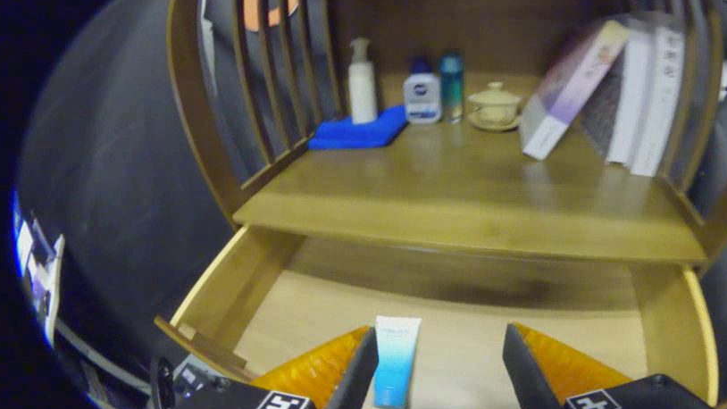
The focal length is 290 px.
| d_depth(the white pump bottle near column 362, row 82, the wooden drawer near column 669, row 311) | 33.6 centimetres. |
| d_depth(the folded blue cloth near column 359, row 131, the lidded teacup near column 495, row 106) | 6.6 centimetres. |
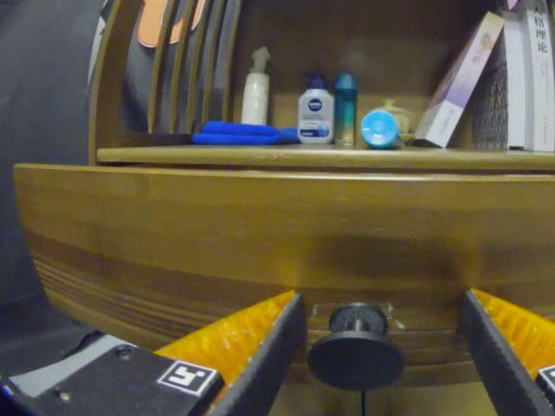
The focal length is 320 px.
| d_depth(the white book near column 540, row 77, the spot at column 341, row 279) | 14.3 centimetres. |
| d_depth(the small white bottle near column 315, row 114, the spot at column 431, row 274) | 43.5 centimetres. |
